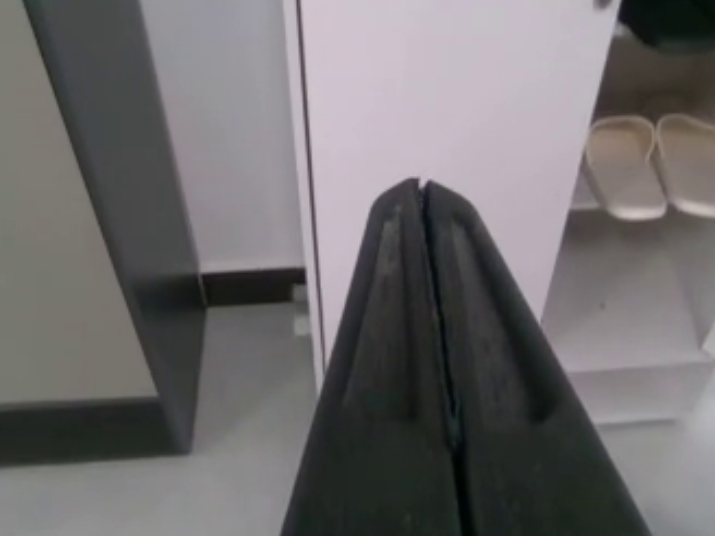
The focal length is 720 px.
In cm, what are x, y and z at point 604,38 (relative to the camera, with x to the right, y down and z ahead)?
(18.7, -17.4, 52.6)

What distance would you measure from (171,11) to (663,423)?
0.781 meters

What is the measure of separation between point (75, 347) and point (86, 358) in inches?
0.75

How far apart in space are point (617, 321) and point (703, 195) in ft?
0.691

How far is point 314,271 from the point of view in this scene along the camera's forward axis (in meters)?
0.681

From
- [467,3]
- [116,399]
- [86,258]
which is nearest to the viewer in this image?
[467,3]

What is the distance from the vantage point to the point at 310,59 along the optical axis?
522 mm

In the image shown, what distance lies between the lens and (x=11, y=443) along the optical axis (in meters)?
0.863

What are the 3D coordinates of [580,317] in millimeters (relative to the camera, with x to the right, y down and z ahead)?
(271, 59, 862)

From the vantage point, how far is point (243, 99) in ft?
2.723

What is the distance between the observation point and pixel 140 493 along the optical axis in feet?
2.823

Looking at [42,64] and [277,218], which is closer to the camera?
[42,64]

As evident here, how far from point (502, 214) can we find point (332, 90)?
0.656ft

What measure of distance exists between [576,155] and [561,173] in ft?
0.070

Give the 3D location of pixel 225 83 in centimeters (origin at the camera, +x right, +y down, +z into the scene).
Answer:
(-15.3, -21.3, 81.5)

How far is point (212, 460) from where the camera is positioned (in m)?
0.890

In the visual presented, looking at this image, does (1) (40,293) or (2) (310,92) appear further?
(1) (40,293)

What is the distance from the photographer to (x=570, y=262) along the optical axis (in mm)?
911

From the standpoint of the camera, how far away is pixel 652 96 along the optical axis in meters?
0.827

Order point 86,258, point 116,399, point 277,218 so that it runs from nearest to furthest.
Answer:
point 86,258 → point 116,399 → point 277,218

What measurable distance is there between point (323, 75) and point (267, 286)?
553 mm

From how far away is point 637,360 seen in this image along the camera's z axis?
821 millimetres
